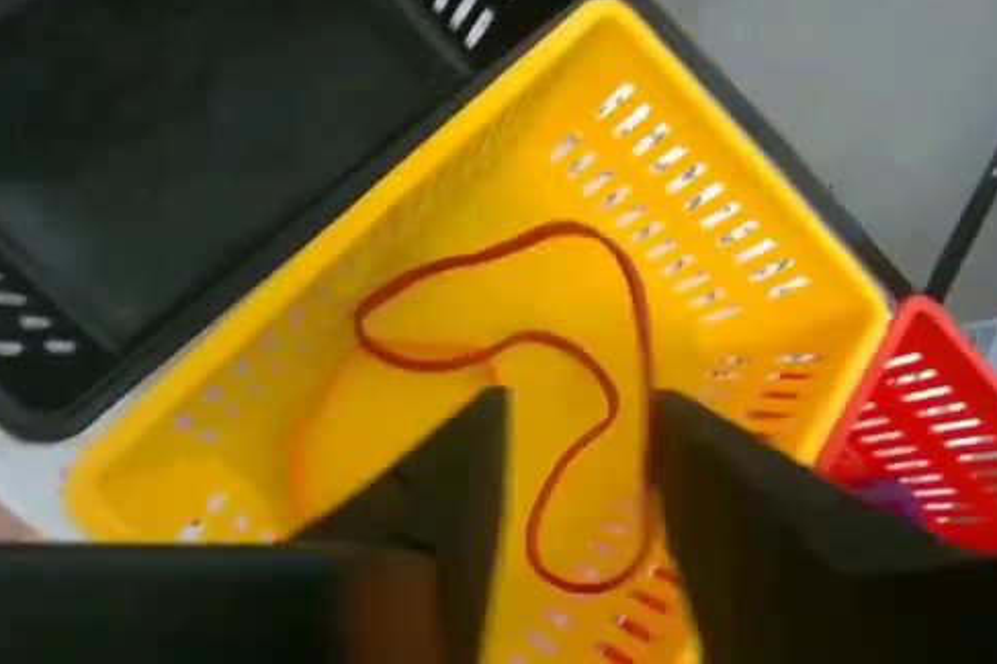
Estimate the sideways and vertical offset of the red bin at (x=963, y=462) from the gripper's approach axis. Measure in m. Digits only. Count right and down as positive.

0.126, 0.065

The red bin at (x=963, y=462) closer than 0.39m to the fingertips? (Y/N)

Y.

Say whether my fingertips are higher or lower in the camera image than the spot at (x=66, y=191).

Lower.

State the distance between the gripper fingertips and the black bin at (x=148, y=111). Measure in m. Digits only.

0.138

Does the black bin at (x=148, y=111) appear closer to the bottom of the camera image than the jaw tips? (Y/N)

N.

